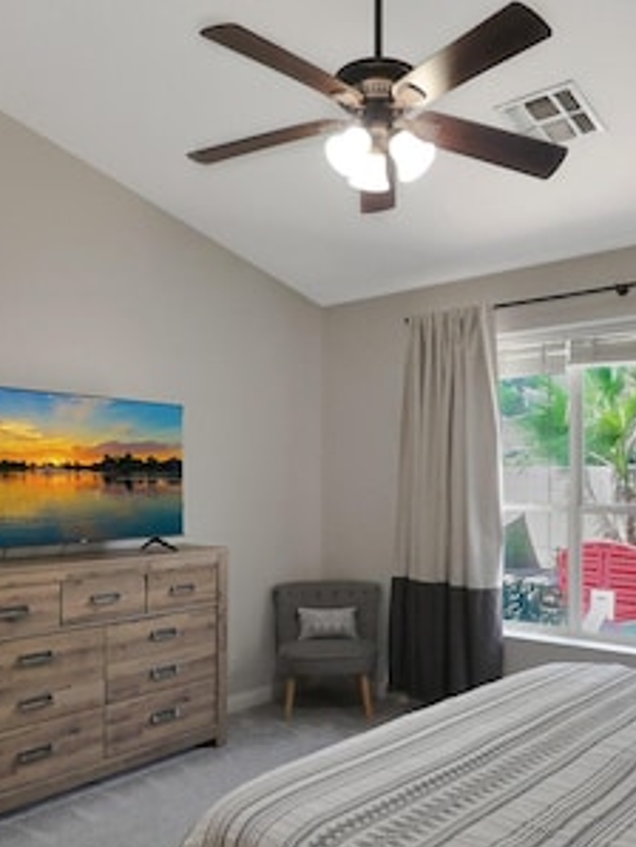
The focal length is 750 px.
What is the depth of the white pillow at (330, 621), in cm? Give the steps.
Edge pixels: (298, 623), (356, 622)
True span ~ 33.2 cm
Apparent span = sqrt((356 - 298)**2 + (623 - 622)**2) = 58 px
Distance = focal length * true span / apparent span = 750 * 33.2 / 58 = 429.3 cm
